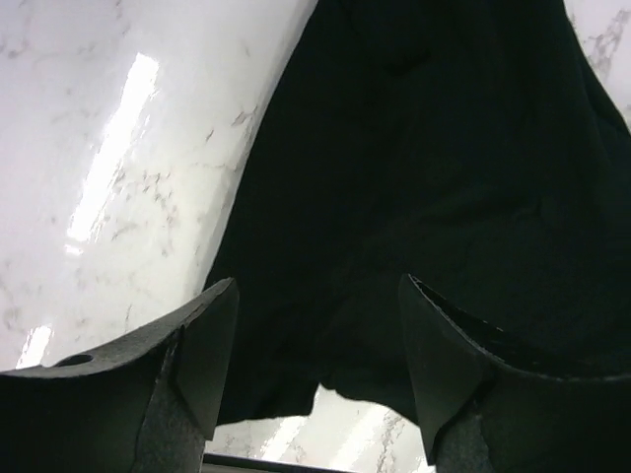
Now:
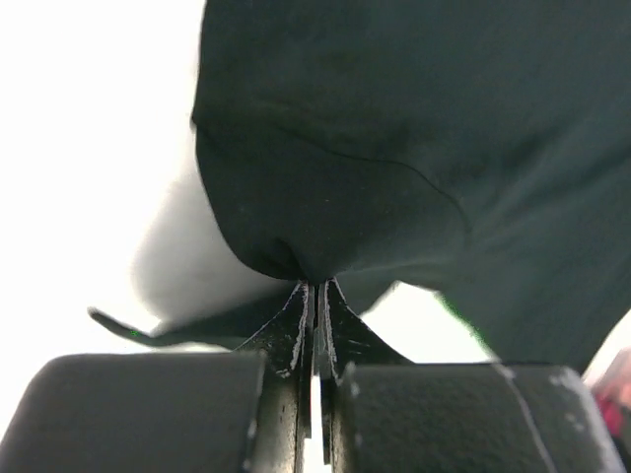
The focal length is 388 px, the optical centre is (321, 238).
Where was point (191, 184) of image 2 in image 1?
[217, 213]
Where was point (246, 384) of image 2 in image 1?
on the gripper
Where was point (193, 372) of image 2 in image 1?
on the gripper
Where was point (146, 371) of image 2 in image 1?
on the gripper
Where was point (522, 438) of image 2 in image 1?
on the gripper
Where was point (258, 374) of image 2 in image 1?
on the gripper
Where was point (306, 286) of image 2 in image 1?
on the gripper
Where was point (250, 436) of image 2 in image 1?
on the gripper
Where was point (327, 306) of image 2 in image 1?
on the gripper
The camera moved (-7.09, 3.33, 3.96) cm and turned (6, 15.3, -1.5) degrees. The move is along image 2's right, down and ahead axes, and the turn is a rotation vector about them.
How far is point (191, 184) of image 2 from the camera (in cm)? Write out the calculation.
Match in image 1: (217, 213)
Lens distortion: small
With the camera's turn undone = (217, 213) rotated by (-6, -15.3, 1.5) degrees = (95, 249)
Shift in x = 95 - 191 = -96 px
Pixels from centre = 95 - 321 = -226 px
Depth = (focal length · move right - pixels from centre · move ahead) / shift = (388 · (-7.09) - (-226) · 3.96) / (-96) = (-2750.92 - (-894.96)) / (-96) = -1855.96 / (-96) = 19.3 cm
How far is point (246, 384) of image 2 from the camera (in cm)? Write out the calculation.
Match in image 1: it moves with the camera, so can't triangulate
Estimated depth ≈ 3.6 cm
